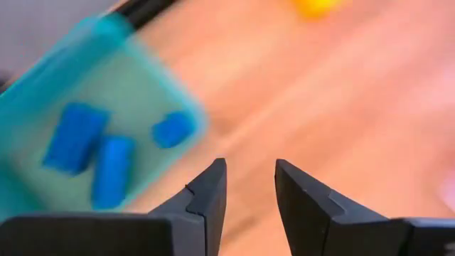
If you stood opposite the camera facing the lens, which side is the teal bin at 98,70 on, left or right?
right

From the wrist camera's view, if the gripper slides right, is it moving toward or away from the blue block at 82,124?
away from

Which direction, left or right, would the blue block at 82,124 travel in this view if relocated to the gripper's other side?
right

